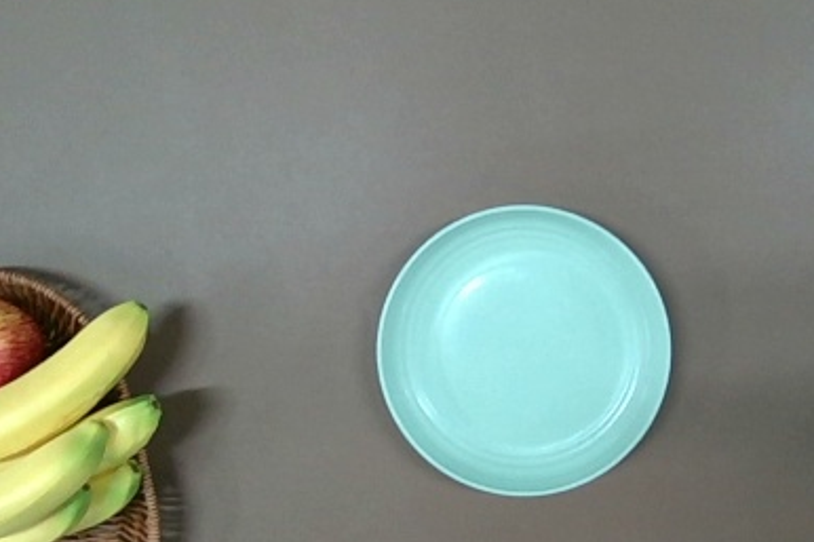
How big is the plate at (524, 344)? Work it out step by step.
Actual size ≈ 19.7 cm
Edges: (378, 350), (669, 350)
Size in pixels = 669 - 378 = 291 px
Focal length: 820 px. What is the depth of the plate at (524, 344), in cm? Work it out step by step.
Distance = focal length × actual size / size in pixels = 820 × 19.7 / 291 = 55.5 cm
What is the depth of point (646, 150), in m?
0.553
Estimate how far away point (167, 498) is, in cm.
60.0
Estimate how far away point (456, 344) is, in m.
0.572
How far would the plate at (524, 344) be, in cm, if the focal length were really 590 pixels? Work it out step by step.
Distance = focal length × actual size / size in pixels = 590 × 19.7 / 291 = 39.9 cm
